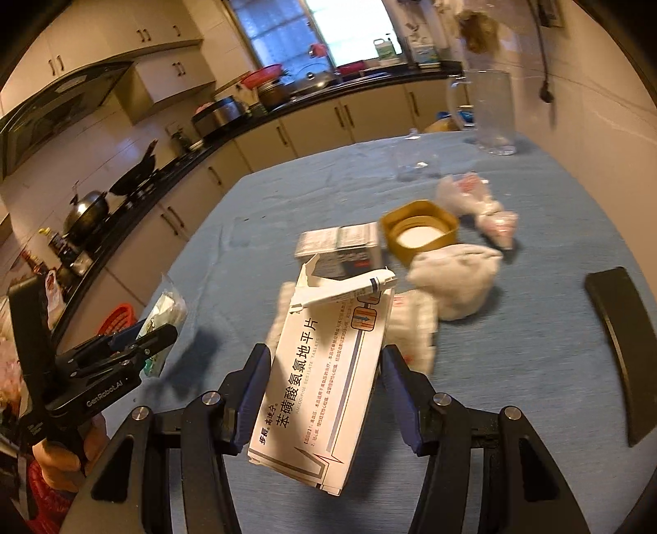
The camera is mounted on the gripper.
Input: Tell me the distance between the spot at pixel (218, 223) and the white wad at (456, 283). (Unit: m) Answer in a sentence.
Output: Measured point to point, the spot at pixel (218, 223) and the white wad at (456, 283) are 0.433 m apart.
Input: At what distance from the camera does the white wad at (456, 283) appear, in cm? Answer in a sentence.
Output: From the viewpoint of this photo, the white wad at (456, 283) is 15.6 cm away.
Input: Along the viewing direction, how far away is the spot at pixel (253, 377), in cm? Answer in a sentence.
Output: Measured from the camera, the spot at pixel (253, 377) is 9.0 cm away.
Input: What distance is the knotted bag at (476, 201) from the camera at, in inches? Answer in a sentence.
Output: The knotted bag at (476, 201) has a depth from the camera of 8.4 in.
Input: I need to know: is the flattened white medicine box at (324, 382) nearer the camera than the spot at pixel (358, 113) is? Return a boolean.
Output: True
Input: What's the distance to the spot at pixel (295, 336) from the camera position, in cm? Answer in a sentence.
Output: The distance from the camera to the spot at pixel (295, 336) is 12.1 cm.
